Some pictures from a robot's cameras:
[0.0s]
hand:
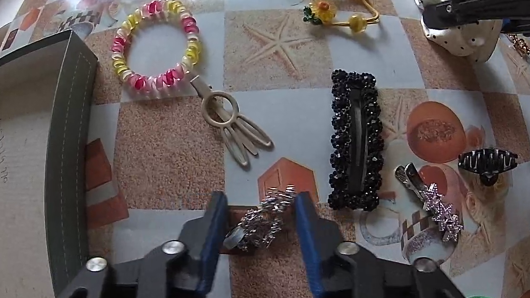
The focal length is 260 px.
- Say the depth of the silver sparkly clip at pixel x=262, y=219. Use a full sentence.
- The camera is separated from the silver sparkly clip at pixel x=262, y=219 by 120 mm.
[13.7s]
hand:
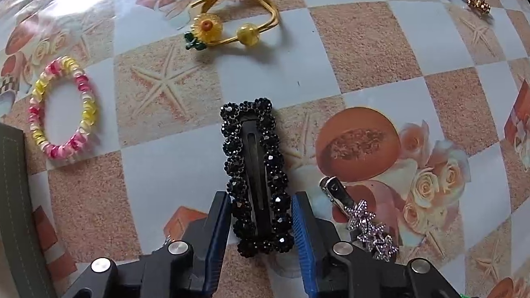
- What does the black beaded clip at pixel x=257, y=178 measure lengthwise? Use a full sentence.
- The physical length of the black beaded clip at pixel x=257, y=178 comes to roughly 79 mm.
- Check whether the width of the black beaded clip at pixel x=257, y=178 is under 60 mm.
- Yes
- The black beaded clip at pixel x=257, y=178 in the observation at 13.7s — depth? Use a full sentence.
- Measured from the camera, the black beaded clip at pixel x=257, y=178 in the observation at 13.7s is 129 mm away.
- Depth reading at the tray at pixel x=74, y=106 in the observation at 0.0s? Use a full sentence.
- In camera coordinates, the tray at pixel x=74, y=106 in the observation at 0.0s has a depth of 122 mm.
